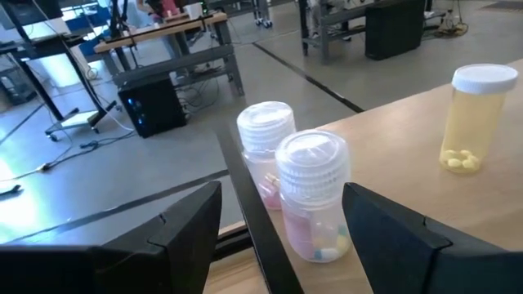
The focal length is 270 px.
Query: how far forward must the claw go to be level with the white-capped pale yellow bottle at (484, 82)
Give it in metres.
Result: 0.042 m
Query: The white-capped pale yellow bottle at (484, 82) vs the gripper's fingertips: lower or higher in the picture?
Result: Higher
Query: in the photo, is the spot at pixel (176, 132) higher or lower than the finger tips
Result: Higher
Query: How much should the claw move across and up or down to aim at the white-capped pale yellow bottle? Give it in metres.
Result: Right: 0.103 m; up: 0.042 m
